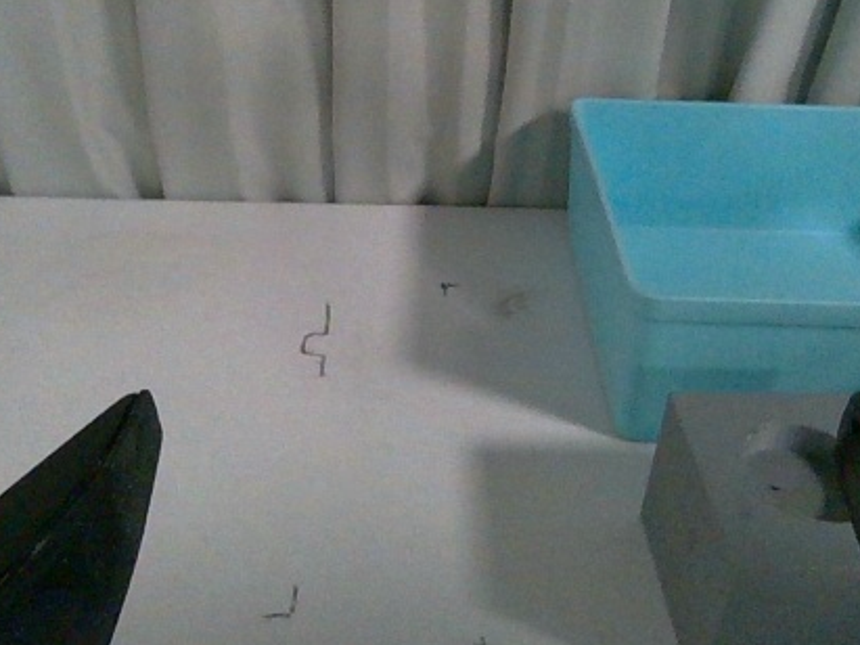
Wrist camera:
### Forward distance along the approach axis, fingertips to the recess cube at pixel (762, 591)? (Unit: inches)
4.4 in

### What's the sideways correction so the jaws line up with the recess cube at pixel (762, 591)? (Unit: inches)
4.6 in right

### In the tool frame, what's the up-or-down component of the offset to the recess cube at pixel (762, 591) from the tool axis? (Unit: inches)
7.4 in down

